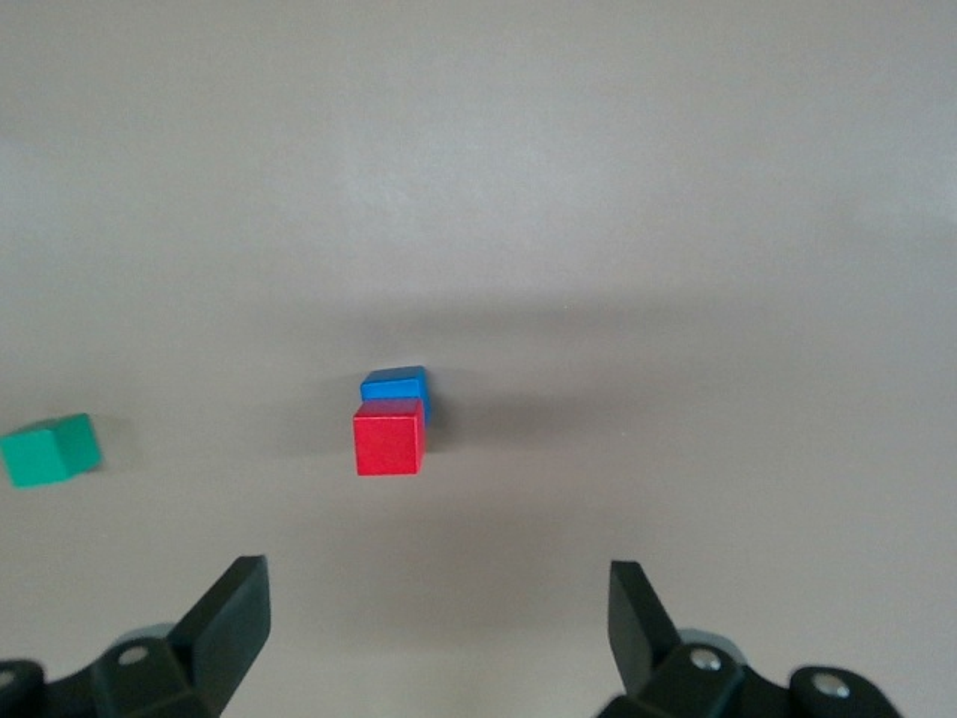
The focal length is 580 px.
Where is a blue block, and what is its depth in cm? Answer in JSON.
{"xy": [404, 382], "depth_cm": 49.2}
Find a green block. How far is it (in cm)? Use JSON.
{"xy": [54, 449], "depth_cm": 50.2}
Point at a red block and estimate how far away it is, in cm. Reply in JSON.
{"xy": [386, 425], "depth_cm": 44.3}
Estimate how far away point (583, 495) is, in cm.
55.9
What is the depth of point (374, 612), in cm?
58.6
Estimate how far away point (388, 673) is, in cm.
60.0
